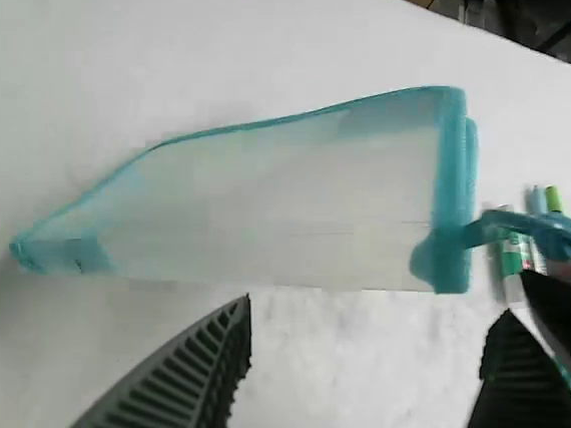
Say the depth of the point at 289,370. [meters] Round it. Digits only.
0.28
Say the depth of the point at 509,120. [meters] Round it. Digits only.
0.38
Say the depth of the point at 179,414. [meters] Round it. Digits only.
0.09
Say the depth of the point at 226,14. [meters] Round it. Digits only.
0.32
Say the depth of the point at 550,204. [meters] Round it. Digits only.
0.36
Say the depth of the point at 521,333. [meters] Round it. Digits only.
0.10
